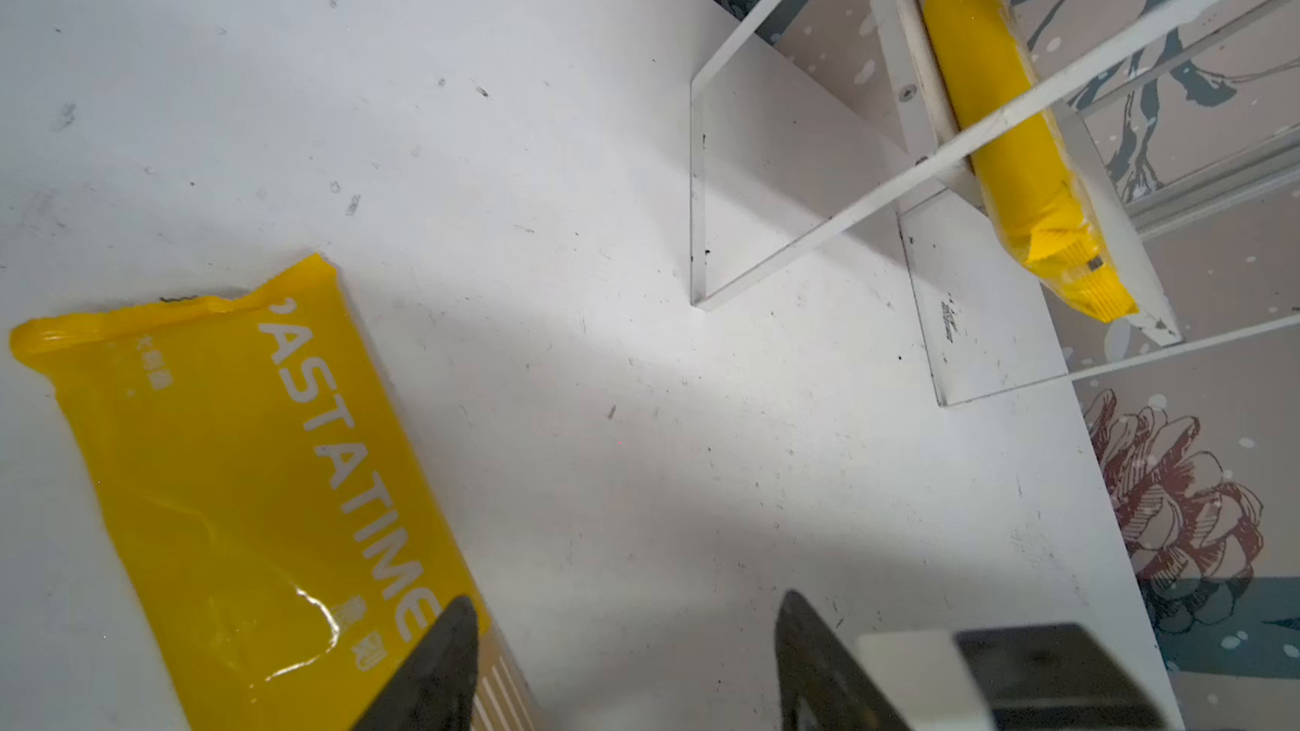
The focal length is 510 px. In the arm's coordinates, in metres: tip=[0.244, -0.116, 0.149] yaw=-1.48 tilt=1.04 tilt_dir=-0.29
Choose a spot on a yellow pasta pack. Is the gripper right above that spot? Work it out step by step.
Yellow pasta pack: pixel (238, 509)
Going straight down, the gripper lands at: (425, 609)
Error right in the image ≈ -0.068 m
Error up in the image ≈ 0.027 m
Image right, in the arm's axes = (cos(yaw), sin(yaw)) = (cos(-1.48), sin(-1.48)) = (0.091, -0.996)
Image up, in the arm's axes = (-sin(yaw), cos(yaw)) = (0.996, 0.091)
Move = error right × image right + error up × image up = -0.068 × (0.091, -0.996) + 0.027 × (0.996, 0.091) = (0.021, 0.070) m
New position = tip + move = (0.244, -0.116) + (0.021, 0.070) = (0.265, -0.046) m
Distance to move = √(0.021² + 0.070²) = 0.073 m
Lined up (within 0.02 m)? 0.073 ≥ 0.02, so no
